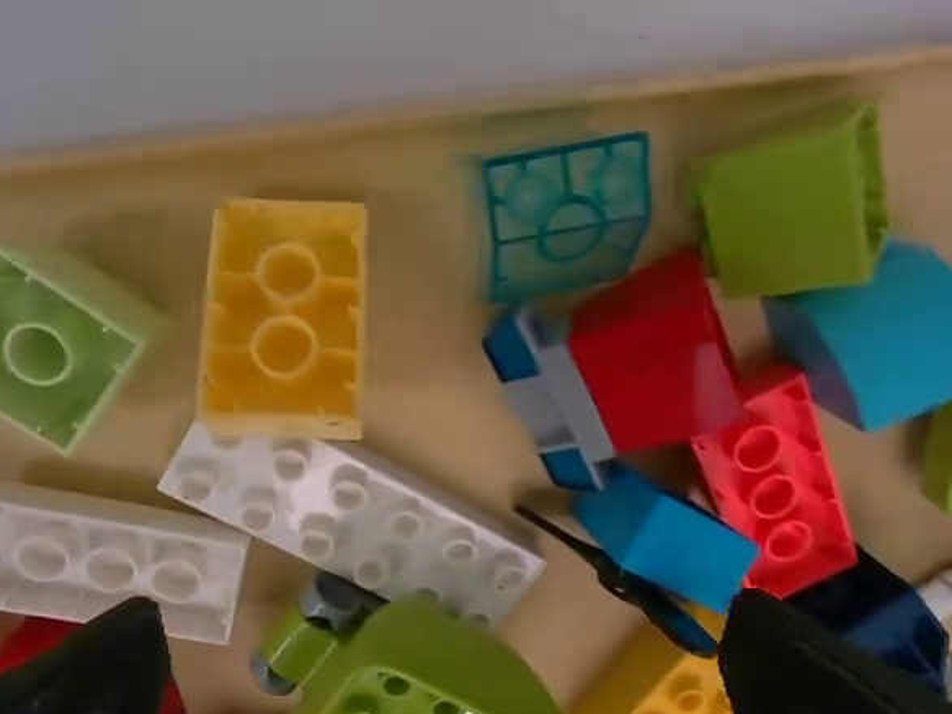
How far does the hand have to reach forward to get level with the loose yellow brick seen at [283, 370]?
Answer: 48 mm
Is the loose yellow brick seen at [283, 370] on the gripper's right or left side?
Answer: Left
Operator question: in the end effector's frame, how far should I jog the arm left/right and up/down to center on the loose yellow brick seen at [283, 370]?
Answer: Left: 33 mm; up: 21 mm
